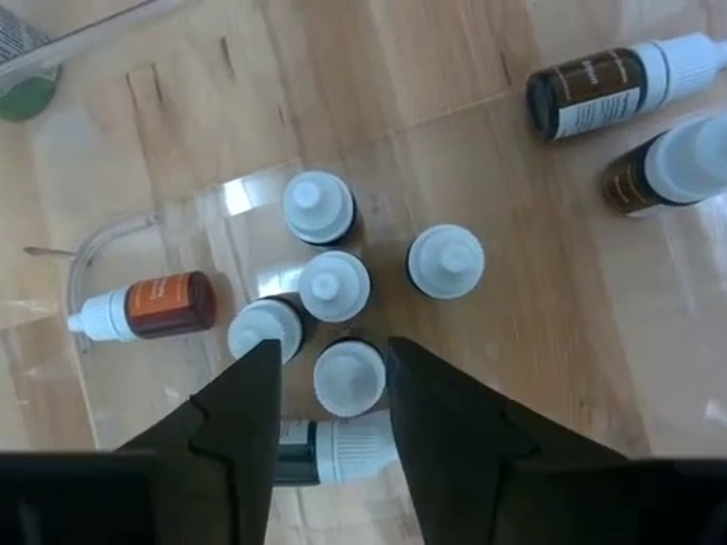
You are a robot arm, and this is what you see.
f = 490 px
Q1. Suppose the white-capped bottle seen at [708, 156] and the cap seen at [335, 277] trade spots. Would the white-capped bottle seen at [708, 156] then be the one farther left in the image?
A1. yes

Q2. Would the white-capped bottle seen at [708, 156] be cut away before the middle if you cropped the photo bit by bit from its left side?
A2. no

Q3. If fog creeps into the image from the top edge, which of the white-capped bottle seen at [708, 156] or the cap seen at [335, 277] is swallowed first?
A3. the white-capped bottle

